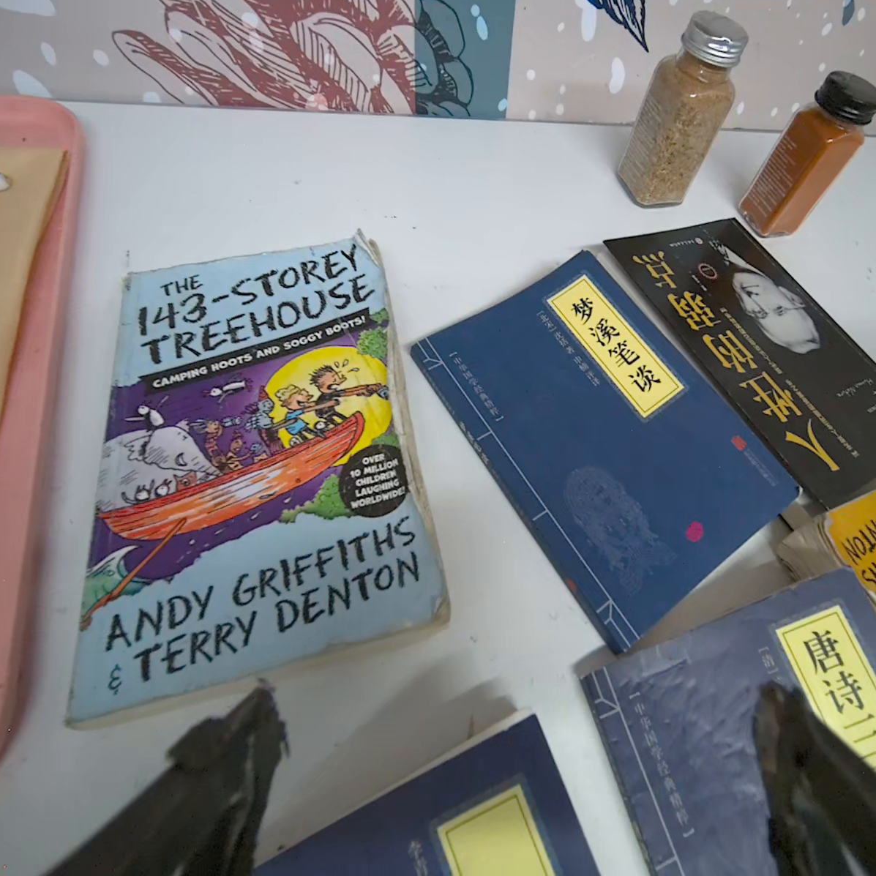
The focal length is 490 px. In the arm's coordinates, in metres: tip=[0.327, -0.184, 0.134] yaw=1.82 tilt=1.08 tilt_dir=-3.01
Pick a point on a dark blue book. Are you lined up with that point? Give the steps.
Dark blue book: at (632, 468)
Spot straight below the gripper: (457, 743)
Error right in the image ≈ 0.092 m
Error up in the image ≈ 0.123 m
Image right, in the arm's axes = (cos(yaw), sin(yaw)) = (cos(1.82), sin(1.82)) = (-0.247, 0.969)
Image up, in the arm's axes = (-sin(yaw), cos(yaw)) = (-0.969, -0.247)
Move = error right × image right + error up × image up = 0.092 × (-0.247, 0.969) + 0.123 × (-0.969, -0.247) = (-0.142, 0.059) m
New position = tip + move = (0.327, -0.184) + (-0.142, 0.059) = (0.185, -0.125) m
Distance to move = √((-0.142)² + 0.059²) = 0.154 m
Lined up (within 0.02 m)? 0.154 ≥ 0.02, so no
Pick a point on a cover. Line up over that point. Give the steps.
Cover: at (817, 398)
Spot straight below the gripper: (457, 743)
Error right in the image ≈ 0.231 m
Error up in the image ≈ 0.185 m
Image right, in the arm's axes = (cos(yaw), sin(yaw)) = (cos(1.82), sin(1.82)) = (-0.247, 0.969)
Image up, in the arm's axes = (-sin(yaw), cos(yaw)) = (-0.969, -0.247)
Move = error right × image right + error up × image up = 0.231 × (-0.247, 0.969) + 0.185 × (-0.969, -0.247) = (-0.236, 0.178) m
New position = tip + move = (0.327, -0.184) + (-0.236, 0.178) = (0.091, -0.006) m
Distance to move = √((-0.236)² + 0.178²) = 0.296 m
Lined up already (within 0.02 m)? 0.296 ≥ 0.02, so no
